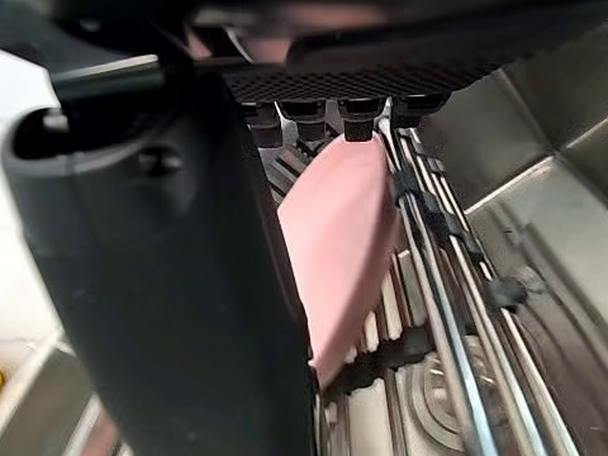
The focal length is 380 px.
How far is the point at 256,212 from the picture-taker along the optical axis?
62 mm

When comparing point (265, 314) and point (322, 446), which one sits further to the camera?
point (322, 446)

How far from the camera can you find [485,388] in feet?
0.306

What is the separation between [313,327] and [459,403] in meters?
0.080

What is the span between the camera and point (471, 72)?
2.57 inches

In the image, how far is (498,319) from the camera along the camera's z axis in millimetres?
110

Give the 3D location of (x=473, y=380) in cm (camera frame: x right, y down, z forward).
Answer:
(4.3, 3.9, 9.6)

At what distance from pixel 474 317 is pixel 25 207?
0.110 metres

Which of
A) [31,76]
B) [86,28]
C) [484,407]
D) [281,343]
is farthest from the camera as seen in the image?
[31,76]

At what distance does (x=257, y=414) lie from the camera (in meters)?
0.066

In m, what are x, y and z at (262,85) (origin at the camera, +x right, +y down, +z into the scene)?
(-0.008, -0.028, 0.074)

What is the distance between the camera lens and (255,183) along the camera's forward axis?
0.063 m

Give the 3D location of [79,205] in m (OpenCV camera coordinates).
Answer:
(-0.026, -0.003, 0.046)

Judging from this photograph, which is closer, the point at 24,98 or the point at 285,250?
the point at 285,250

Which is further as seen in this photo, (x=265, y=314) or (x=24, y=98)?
(x=24, y=98)

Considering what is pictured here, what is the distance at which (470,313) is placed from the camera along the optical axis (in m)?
0.113

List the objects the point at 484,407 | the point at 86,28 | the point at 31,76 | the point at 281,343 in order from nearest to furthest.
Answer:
the point at 86,28 < the point at 281,343 < the point at 484,407 < the point at 31,76

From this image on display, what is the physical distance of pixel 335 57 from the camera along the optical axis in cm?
5.9

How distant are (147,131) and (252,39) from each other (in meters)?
0.021

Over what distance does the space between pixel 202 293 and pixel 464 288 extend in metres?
0.095

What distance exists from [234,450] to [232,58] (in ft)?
0.213

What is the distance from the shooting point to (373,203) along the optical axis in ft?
0.560

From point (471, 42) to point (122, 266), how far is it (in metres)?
0.057
